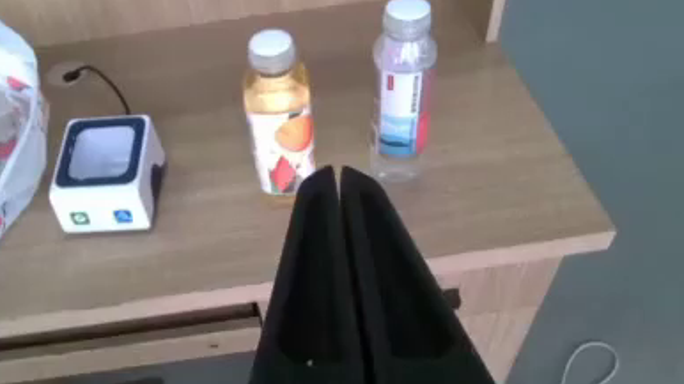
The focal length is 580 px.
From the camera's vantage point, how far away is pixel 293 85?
51.4cm

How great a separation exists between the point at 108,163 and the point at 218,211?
0.12m

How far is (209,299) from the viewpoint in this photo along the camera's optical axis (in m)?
0.54

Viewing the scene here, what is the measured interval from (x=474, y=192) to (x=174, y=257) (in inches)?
12.61

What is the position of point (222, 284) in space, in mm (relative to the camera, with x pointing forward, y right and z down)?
(545, -116, 89)

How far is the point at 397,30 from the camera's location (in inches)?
19.83

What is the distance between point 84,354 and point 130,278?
0.360ft

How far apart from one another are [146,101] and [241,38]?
0.549 ft

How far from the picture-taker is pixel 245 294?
550mm

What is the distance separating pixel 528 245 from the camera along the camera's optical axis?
0.58m

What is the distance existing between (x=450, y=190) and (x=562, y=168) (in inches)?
4.98

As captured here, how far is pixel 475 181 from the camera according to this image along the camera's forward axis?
0.64 metres

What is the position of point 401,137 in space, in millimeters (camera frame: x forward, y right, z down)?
(572, 56, -53)

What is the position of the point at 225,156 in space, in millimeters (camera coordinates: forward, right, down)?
(662, -136, -41)

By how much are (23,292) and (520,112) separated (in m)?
0.58

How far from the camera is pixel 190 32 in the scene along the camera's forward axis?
0.79 meters

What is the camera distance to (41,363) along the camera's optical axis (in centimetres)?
57.0

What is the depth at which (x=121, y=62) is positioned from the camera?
760 mm
